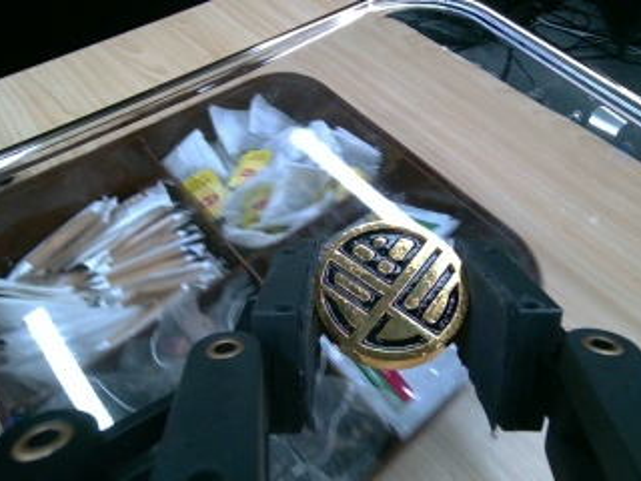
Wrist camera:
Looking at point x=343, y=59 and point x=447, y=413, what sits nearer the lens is point x=447, y=413.
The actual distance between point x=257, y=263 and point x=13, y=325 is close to 0.126 m.
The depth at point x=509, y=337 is 0.071 m.
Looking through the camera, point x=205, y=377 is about 0.063 m away.
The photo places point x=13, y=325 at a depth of 0.229 m.
